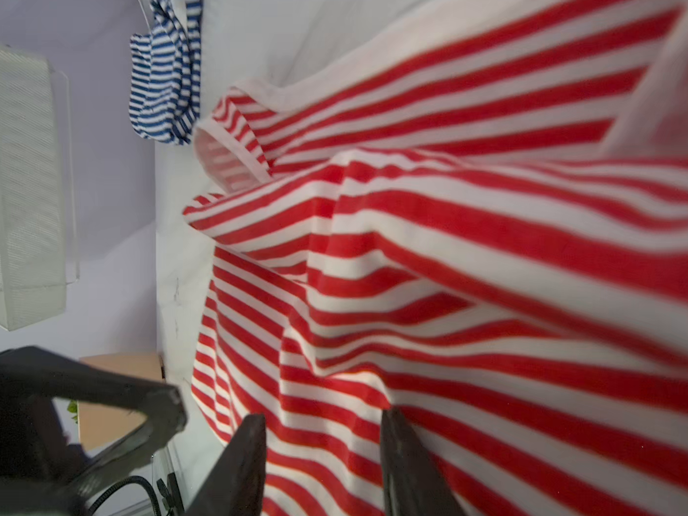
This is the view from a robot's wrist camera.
**Tell me whether the striped cloth at (165, 51) is left or right of the end effector. Reply in plain English.**
Confirmed: left.

**What is the forward (approach-axis) distance from the jaw tips to the striped cloth at (165, 51)? Reply in plain English.**
13.1in more.

